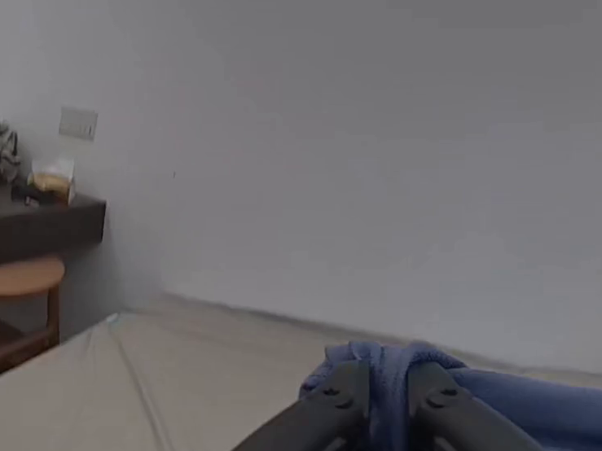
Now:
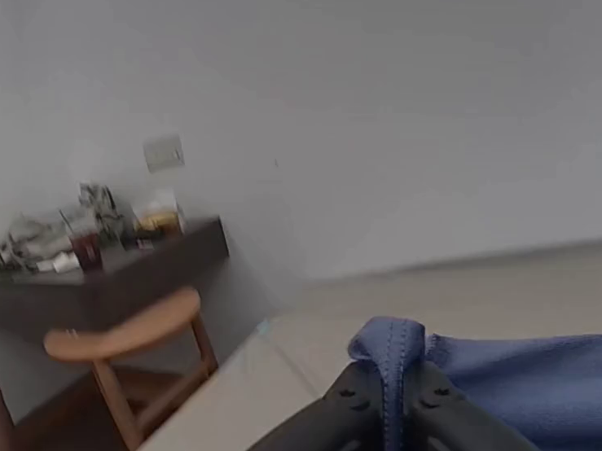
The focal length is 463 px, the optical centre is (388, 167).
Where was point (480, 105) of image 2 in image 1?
[369, 193]
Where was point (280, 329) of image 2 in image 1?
[126, 326]
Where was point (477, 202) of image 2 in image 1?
[337, 276]
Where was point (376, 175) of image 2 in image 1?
[257, 220]
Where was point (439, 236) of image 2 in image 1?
[294, 294]
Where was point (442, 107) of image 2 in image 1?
[336, 183]
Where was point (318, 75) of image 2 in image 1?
[240, 113]
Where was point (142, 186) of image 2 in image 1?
[47, 146]
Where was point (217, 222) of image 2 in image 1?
[102, 207]
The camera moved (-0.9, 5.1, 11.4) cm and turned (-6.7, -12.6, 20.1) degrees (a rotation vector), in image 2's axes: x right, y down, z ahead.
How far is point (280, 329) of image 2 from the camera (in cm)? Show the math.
Same point in image 1: (126, 326)
Lens distortion: too large to triangulate
Estimated depth ≈ 112.4 cm
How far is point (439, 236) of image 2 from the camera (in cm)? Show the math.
Same point in image 1: (294, 294)
Lens distortion: small
Corrected for the turn = (294, 294) rotated by (6.7, 12.6, -20.1) degrees = (434, 243)
Shift in y = 243 − 236 = 7 px, too small to triangulate
Estimated depth ≈ 132.6 cm
